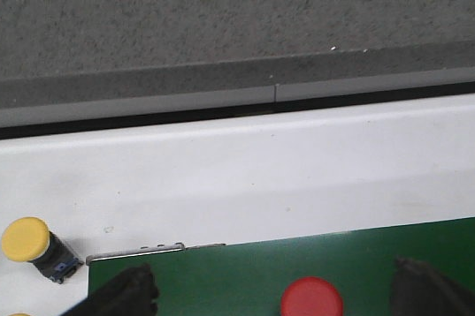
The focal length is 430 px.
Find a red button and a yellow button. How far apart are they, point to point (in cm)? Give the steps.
Red button: pixel (310, 302), depth ≈ 28.2 cm
Yellow button: pixel (26, 237), depth ≈ 34.8 cm
Difference across the image ≈ 22.3 cm
Depth difference = 34.8 − 28.2 = 6.6 cm
Straight-line distance = √(difference across the image² + depth difference²) = √(22.3² + 6.6²) = 23.3 cm
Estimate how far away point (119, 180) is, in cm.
45.1
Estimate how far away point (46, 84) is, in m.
0.399
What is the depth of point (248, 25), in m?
0.416
